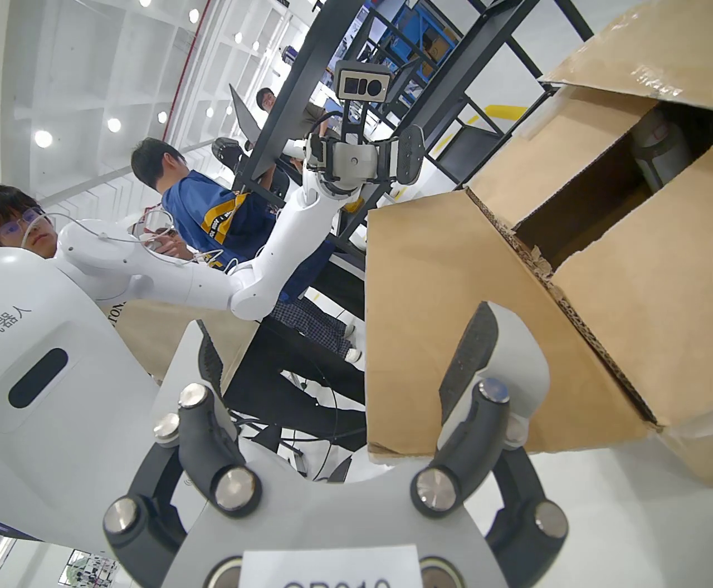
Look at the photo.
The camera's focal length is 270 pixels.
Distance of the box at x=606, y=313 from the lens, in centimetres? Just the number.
12.9
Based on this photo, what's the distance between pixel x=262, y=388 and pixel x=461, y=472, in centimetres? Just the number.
93.4
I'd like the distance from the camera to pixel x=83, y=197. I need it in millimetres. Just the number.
2881
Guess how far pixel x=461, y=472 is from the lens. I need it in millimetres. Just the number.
58
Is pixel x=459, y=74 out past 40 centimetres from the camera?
yes
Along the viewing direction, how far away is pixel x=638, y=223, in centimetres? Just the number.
13.1
